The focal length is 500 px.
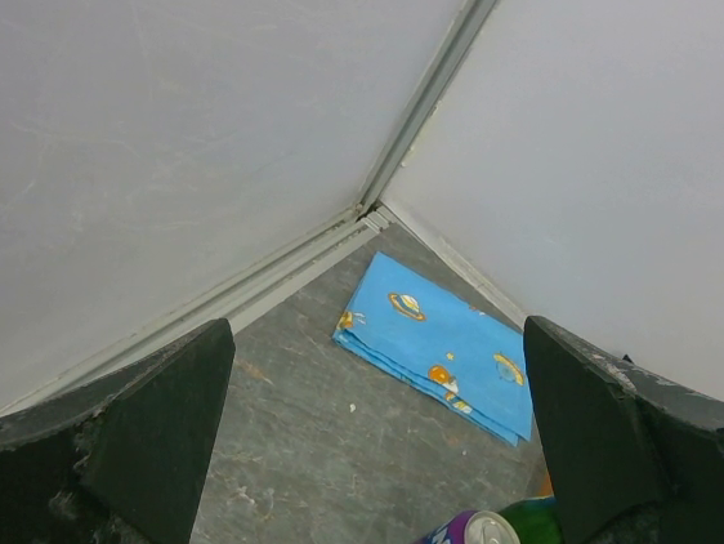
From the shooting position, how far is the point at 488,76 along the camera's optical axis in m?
0.68

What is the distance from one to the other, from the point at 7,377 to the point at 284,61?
352 millimetres

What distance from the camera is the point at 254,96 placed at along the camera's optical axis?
1.402ft

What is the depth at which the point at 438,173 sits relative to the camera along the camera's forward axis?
779 mm

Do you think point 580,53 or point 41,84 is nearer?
point 41,84

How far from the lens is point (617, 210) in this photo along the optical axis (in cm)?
64.7

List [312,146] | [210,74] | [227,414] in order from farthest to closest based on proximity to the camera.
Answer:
[312,146], [227,414], [210,74]

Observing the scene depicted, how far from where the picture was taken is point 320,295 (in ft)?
2.11

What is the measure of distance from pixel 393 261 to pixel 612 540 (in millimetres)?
646

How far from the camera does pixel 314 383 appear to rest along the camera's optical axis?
0.56m

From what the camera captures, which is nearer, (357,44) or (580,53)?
(357,44)

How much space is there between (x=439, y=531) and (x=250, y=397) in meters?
0.22

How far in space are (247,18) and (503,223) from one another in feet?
1.65

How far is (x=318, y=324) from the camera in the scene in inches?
24.10

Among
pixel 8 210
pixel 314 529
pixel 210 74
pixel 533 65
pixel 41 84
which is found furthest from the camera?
pixel 533 65

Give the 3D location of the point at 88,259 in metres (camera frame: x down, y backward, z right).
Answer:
(-0.010, -0.406, -0.217)

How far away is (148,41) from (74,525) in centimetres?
30.4

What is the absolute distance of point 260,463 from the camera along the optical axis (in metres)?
0.48

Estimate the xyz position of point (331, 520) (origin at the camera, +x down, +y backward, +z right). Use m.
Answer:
(0.230, -0.468, -0.028)

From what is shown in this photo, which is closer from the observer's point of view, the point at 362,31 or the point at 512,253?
the point at 362,31

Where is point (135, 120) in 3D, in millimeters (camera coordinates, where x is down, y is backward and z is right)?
(-103, -344, -153)

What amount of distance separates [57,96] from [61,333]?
23.8cm

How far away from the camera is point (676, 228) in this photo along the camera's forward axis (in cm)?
61.4
